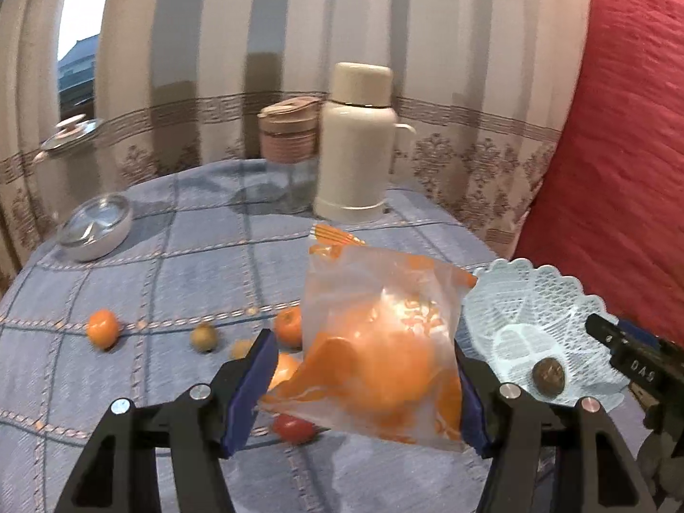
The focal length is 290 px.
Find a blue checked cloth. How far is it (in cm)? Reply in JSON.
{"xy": [205, 252], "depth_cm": 35.5}
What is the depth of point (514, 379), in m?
0.246
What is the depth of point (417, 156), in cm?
67.7
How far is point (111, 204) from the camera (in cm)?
36.8
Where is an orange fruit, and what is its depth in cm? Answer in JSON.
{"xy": [287, 324], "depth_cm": 25.2}
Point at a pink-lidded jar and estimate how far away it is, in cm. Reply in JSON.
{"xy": [287, 123], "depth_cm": 37.1}
